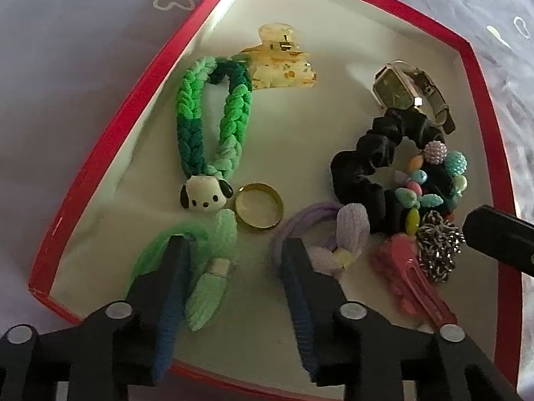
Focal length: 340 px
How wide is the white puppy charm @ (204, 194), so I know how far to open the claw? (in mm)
~14 mm.
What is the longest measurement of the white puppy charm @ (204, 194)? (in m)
~0.021 m.
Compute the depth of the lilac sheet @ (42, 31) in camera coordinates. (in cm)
~17.1 cm.
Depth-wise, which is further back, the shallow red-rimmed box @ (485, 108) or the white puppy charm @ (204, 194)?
The shallow red-rimmed box.
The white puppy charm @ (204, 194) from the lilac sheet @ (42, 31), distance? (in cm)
~14.4 cm.
